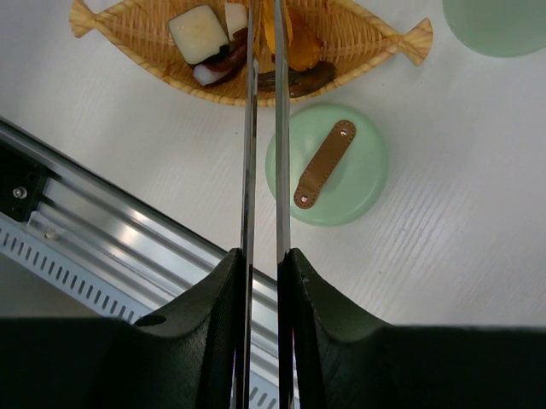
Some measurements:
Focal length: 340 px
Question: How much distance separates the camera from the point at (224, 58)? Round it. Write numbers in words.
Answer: twenty-nine centimetres

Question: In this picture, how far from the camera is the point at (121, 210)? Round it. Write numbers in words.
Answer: thirty-five centimetres

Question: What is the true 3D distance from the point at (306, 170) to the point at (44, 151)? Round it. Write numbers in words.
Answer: twenty-nine centimetres

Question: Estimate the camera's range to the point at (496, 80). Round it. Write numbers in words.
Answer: twenty-seven centimetres

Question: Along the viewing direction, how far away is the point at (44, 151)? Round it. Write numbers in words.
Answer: thirty-six centimetres

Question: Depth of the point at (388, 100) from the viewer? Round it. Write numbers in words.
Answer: twenty-nine centimetres

